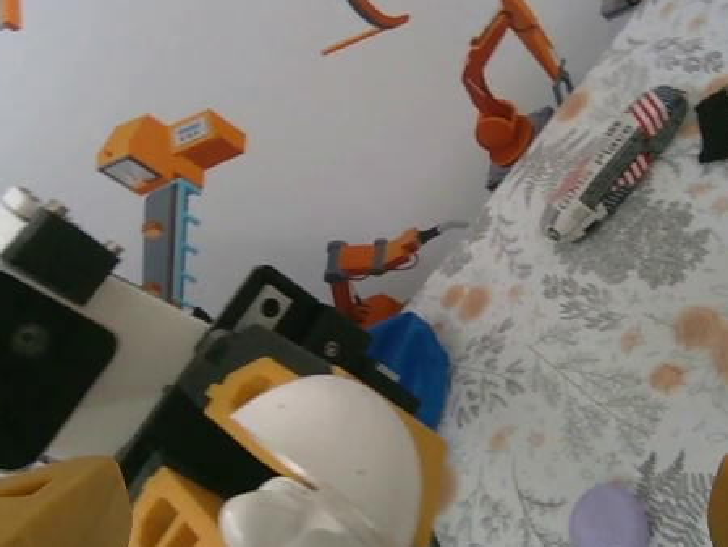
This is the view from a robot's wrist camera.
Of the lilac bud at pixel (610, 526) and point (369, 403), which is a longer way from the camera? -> The more distant is the lilac bud at pixel (610, 526).
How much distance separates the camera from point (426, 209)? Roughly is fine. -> Depth: 77 cm.
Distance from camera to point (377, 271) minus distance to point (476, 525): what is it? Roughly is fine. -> Close to 31 cm.
